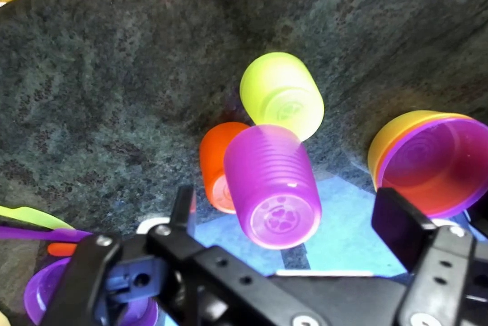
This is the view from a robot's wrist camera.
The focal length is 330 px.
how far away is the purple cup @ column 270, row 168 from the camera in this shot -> ~231 millimetres
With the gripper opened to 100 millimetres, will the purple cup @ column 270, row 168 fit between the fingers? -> Yes
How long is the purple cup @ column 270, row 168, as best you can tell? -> ~101 millimetres
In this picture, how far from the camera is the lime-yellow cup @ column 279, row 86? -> ~277 millimetres
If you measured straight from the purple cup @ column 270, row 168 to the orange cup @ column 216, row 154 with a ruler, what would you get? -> ~105 millimetres
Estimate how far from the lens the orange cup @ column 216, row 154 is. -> ~328 millimetres
